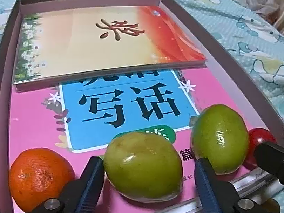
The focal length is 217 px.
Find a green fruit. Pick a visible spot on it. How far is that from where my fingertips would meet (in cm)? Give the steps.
Where the fingertips would meet: pixel (151, 163), depth ≈ 13.1 cm
Green fruit: pixel (143, 165), depth ≈ 10.1 cm
Forward = object depth − fingertip depth = 10.1 − 13.1 = -3.0 cm
Right of the fingertips ≈ -0.3 cm
Down from the fingertips ≈ -0.7 cm
Distance = √(forward² + right² + down²) = √((-3.0)² + (-0.3)² + (-0.7)²) = 3.1 cm
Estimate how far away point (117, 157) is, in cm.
10.5
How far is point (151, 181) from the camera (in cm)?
10.0
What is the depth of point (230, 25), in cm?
36.3
